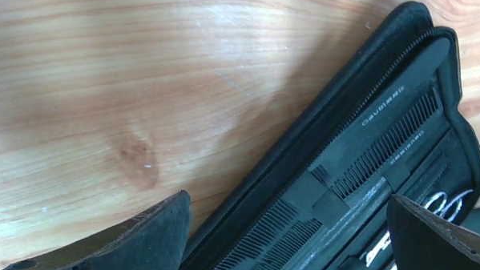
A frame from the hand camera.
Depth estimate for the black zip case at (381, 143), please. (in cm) 20.4
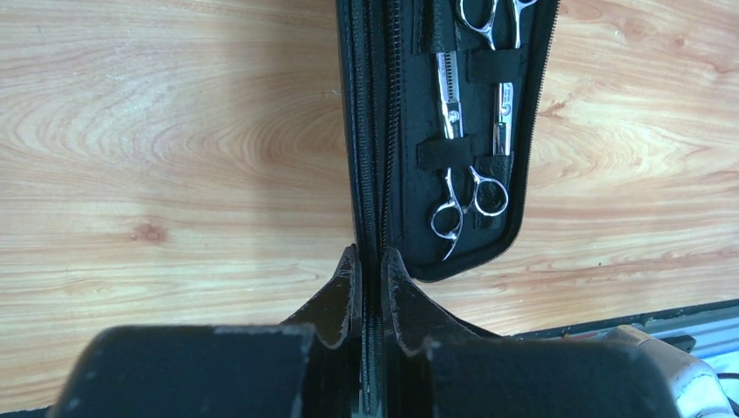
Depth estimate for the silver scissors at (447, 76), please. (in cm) 21.4
